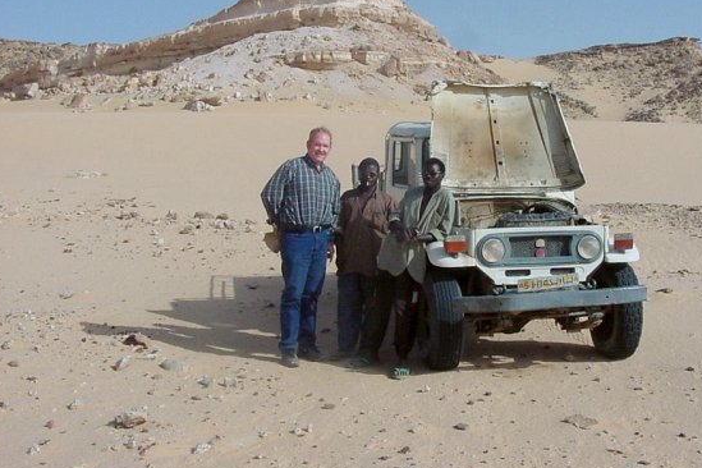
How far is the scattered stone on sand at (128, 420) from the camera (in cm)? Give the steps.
Edge pixels: (109, 422), (147, 420)
Actual size ≈ 23.5 cm
Size in the image = √((147 − 109)² + (422 − 420)²) = 38 px
Focal length ≈ 890 px
Depth = focal length × actual size ÷ size in the image = 890 × 23.5 ÷ 38 = 550.4 cm
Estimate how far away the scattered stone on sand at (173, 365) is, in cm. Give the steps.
Edge pixels: (159, 363), (185, 367)
Actual size ≈ 19.7 cm
Size in the image = √((185 − 159)² + (367 − 363)²) = 26 px
Depth = focal length × actual size ÷ size in the image = 890 × 19.7 ÷ 26 = 674.3 cm
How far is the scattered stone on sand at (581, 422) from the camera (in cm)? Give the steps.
Edge pixels: (561, 420), (597, 423)
Actual size ≈ 23.1 cm
Size in the image = √((597 − 561)² + (423 − 420)²) = 36 px
Depth = focal length × actual size ÷ size in the image = 890 × 23.1 ÷ 36 = 571.1 cm
